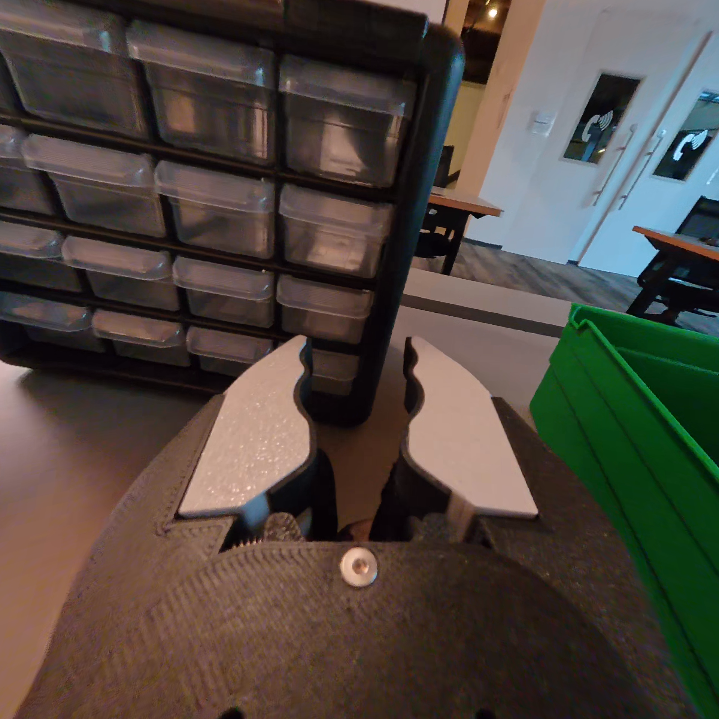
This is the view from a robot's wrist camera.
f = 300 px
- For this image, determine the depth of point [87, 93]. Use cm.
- It's roughly 13.2 centimetres from the lens.
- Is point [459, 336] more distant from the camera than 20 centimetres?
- Yes
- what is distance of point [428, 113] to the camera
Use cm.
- Somewhere near 11.9 centimetres.
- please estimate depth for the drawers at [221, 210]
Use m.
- Somewhere near 0.155 metres.
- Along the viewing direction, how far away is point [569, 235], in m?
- Point [569, 235] sits about 4.142 metres away.
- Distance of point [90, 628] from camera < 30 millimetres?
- No
